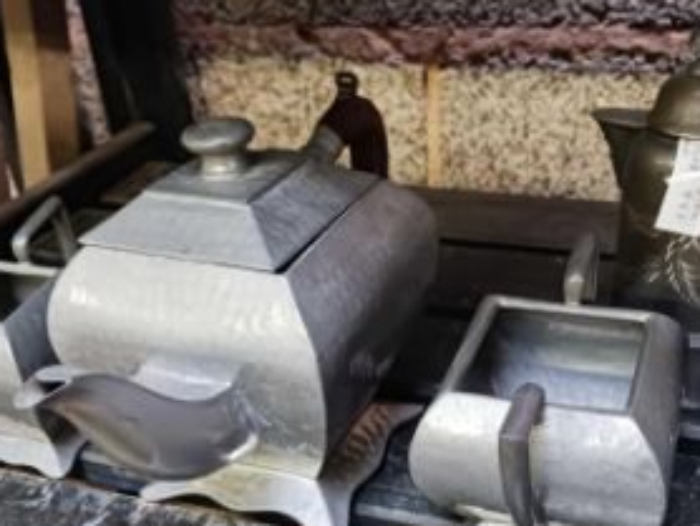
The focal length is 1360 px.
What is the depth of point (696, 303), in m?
0.666
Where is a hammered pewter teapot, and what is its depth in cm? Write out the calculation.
Location: (240, 315)
Edge pixels: (94, 446), (381, 179)
Apparent size = √((381 − 94)² + (446 − 179)²) = 392 px
True size ≈ 17.3 cm
Distance = focal length × true size / apparent size = 1360 × 17.3 / 392 = 60.0 cm
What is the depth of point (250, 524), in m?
0.631
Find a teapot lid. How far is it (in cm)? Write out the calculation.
Location: (235, 202)
Edge pixels: (81, 237), (376, 179)
Apparent size = √((376 − 81)² + (237 − 179)²) = 301 px
True size ≈ 13.5 cm
Distance = focal length × true size / apparent size = 1360 × 13.5 / 301 = 61.0 cm
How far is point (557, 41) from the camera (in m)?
0.880
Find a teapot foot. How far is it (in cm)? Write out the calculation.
Location: (300, 489)
Edge pixels: (144, 499), (419, 411)
Apparent size = √((419 − 144)² + (499 − 411)²) = 289 px
True size ≈ 13.3 cm
Distance = focal length × true size / apparent size = 1360 × 13.3 / 289 = 62.6 cm
